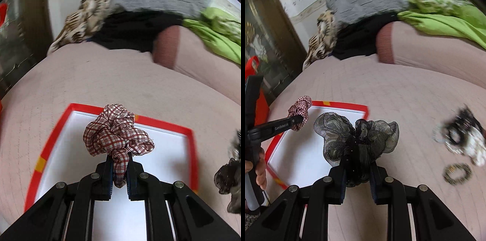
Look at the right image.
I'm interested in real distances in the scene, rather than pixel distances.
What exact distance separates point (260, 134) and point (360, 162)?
0.130 meters

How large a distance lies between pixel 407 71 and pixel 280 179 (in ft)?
1.822

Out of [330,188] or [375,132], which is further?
[375,132]

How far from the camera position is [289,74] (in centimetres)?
89.2

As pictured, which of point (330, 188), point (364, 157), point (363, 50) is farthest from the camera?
point (363, 50)

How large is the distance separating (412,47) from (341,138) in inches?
19.69

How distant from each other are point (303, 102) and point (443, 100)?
0.382 meters

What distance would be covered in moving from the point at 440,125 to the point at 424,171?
12.2 cm

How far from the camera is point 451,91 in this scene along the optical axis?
11.45 inches

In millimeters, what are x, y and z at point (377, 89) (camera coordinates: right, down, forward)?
(40, -100, 360)

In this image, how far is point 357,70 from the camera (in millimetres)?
476

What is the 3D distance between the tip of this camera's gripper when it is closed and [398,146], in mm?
130

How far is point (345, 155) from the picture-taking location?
0.097m

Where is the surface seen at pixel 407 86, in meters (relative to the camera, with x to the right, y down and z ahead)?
(0.138, -0.112, 0.344)

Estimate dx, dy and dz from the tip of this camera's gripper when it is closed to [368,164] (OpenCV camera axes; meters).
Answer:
(0.012, -0.007, -0.033)

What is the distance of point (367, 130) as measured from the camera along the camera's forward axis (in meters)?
0.112

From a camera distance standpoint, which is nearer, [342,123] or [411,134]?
[342,123]

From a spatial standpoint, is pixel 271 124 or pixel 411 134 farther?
pixel 411 134

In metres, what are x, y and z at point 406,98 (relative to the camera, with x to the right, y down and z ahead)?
(0.118, -0.063, 0.309)

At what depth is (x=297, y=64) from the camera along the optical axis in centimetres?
92.8

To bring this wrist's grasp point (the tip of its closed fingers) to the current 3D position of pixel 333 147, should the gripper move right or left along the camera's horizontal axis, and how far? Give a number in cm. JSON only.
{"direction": "left", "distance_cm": 2.0}

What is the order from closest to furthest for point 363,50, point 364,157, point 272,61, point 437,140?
1. point 364,157
2. point 437,140
3. point 363,50
4. point 272,61

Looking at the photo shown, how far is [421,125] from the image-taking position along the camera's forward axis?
24.6 centimetres

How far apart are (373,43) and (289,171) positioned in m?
0.672

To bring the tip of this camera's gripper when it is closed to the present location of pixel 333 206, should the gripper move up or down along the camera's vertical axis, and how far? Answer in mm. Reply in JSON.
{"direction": "down", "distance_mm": 119}

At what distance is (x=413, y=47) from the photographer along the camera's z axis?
391 mm

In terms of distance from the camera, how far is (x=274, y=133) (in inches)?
4.68
